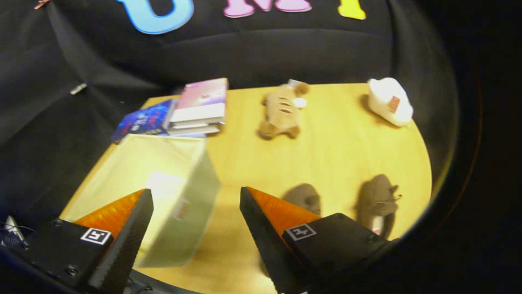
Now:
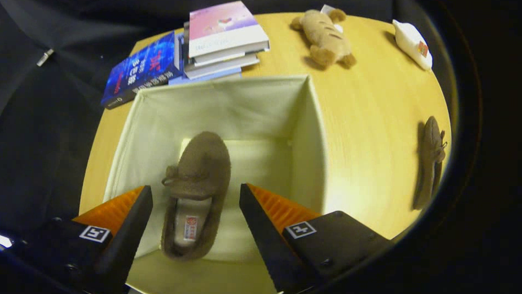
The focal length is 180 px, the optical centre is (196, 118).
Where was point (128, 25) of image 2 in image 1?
[146, 81]
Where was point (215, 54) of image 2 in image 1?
[187, 122]
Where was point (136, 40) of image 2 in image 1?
[148, 96]
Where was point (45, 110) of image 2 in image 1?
[64, 129]
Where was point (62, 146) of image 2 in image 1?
[69, 161]
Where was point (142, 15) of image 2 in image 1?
[158, 77]
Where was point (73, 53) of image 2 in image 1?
[100, 92]
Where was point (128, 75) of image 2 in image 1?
[134, 124]
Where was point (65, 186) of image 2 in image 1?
[59, 191]
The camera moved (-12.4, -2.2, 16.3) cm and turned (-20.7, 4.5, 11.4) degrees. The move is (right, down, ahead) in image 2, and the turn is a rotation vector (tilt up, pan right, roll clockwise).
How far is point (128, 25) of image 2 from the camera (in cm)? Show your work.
In image 1: (146, 81)
Lens distortion: too large to triangulate
Depth by eye ≈ 62.9 cm
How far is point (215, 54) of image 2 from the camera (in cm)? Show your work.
In image 1: (187, 122)
Lens distortion: too large to triangulate
Depth by eye ≈ 33.3 cm
